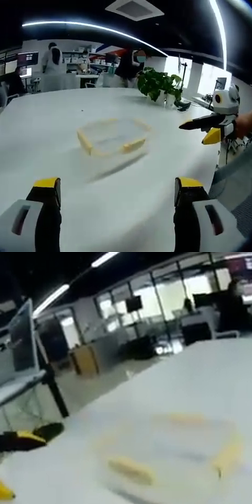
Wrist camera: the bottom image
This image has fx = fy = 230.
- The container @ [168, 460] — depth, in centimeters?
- 33.4 cm.
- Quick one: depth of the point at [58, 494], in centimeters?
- 33.8 cm.
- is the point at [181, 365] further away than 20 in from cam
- Yes.
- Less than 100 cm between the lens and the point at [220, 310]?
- No.
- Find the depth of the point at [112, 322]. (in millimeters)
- 5772 mm.
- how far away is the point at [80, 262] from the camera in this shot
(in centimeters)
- 479.1 cm.
